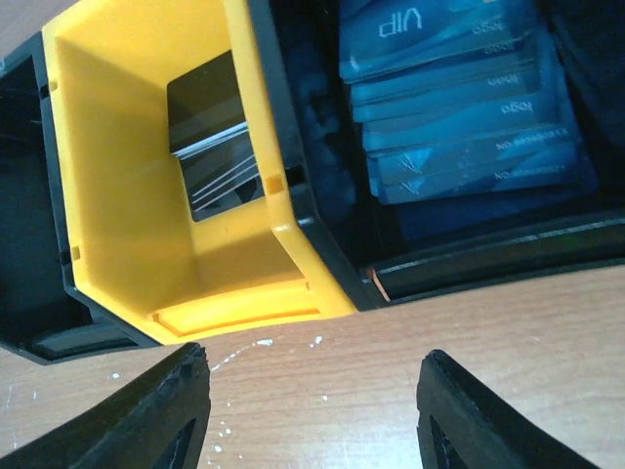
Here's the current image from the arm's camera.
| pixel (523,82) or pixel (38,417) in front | Pixel (523,82) |
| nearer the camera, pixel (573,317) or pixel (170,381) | Pixel (170,381) |
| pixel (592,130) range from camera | 16.3 centimetres |
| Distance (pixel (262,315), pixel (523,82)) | 16.0 centimetres |
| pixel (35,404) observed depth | 32.2 centimetres |
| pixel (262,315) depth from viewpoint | 18.7 centimetres |
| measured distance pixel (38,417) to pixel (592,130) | 43.6 centimetres |
